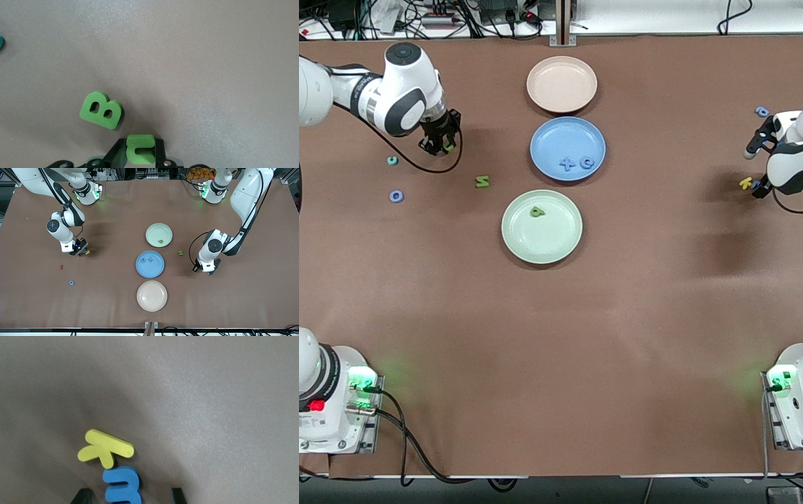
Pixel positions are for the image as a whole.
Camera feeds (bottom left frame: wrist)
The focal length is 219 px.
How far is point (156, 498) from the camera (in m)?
0.153
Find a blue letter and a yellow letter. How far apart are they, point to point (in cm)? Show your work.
Blue letter: pixel (124, 494), depth ≈ 14.4 cm
Yellow letter: pixel (105, 447), depth ≈ 14.2 cm
Gap across the image ≈ 3.4 cm
Depth gap = 14.4 − 14.2 = 0.2 cm
Total distance = √(gap across the image² + depth gap²) = √(3.4² + 0.2²) = 3.4 cm
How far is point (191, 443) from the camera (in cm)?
15.0
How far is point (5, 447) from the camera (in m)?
0.147
